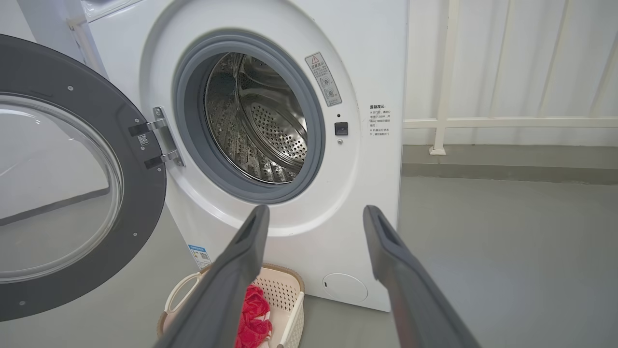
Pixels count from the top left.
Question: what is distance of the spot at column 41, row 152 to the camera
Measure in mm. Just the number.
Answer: 358

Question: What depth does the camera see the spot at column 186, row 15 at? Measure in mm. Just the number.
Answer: 384

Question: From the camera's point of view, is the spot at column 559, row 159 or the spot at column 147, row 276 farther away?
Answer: spot at column 559, row 159

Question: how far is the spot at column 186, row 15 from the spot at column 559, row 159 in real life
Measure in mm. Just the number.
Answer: 1344

